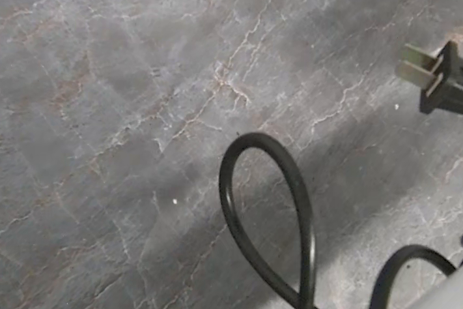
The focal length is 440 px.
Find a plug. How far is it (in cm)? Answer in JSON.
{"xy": [460, 90], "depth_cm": 16.3}
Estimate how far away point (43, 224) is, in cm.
16.5
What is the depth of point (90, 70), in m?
0.181
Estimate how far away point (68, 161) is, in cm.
17.2
